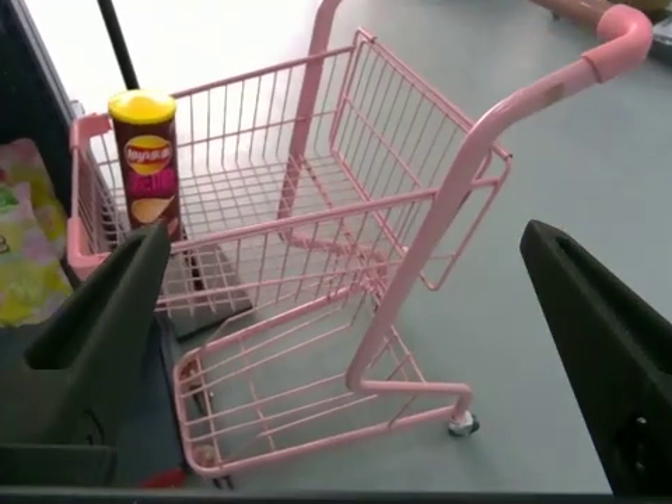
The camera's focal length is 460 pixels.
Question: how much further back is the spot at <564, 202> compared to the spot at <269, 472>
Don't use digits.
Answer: Sixty-eight centimetres.

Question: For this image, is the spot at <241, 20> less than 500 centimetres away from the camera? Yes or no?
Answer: Yes.

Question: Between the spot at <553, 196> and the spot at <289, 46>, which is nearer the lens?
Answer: The spot at <553, 196>.

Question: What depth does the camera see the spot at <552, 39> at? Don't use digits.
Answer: Two hundred sixty-eight centimetres.

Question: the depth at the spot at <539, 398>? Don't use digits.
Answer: One hundred fifteen centimetres.

